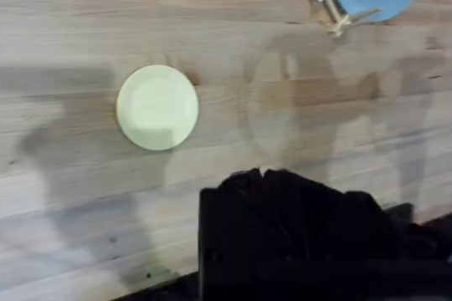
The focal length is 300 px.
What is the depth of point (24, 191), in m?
0.37
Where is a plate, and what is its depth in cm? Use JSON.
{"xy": [156, 100], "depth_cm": 41.8}
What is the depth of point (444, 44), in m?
0.66
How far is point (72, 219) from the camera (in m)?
0.40
